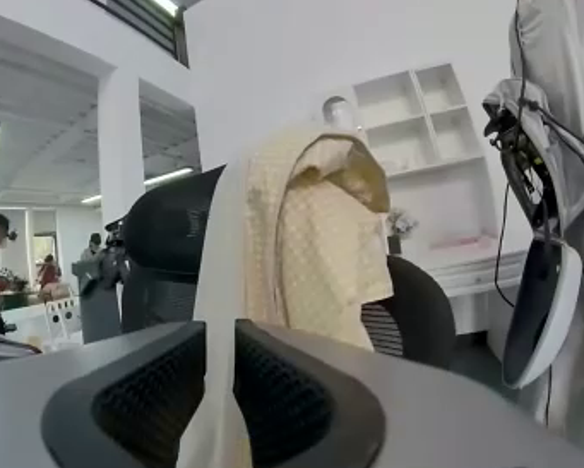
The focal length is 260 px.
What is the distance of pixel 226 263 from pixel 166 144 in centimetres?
373.2

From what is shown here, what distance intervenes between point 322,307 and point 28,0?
2020 mm

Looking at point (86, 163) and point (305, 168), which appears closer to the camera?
point (305, 168)

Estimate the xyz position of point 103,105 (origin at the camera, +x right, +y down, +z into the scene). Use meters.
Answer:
(-1.274, -0.887, 1.326)

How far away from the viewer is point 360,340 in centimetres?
16.2

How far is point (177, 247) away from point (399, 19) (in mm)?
2215

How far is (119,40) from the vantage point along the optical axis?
1.281 metres

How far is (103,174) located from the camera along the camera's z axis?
134.7 cm

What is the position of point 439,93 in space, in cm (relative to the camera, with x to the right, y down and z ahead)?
(102.7, -87.2, 154.9)

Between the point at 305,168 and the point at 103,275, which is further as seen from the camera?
the point at 103,275

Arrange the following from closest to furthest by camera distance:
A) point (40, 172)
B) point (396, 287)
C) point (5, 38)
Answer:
1. point (396, 287)
2. point (5, 38)
3. point (40, 172)

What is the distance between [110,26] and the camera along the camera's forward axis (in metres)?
1.195

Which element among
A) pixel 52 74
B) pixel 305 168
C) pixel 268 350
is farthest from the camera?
pixel 52 74

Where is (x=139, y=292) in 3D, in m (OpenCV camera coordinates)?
(-0.278, 0.119, 0.429)

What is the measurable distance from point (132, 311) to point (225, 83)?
2188 mm

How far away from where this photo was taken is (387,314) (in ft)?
0.656

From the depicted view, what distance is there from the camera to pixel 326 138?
7.01 inches

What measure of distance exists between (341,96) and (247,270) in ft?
5.770

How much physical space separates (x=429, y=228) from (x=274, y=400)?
1.879 meters

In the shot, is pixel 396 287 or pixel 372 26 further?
pixel 372 26

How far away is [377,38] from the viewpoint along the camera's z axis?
1616 mm

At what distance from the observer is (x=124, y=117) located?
4.427 feet

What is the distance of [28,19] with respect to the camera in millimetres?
625
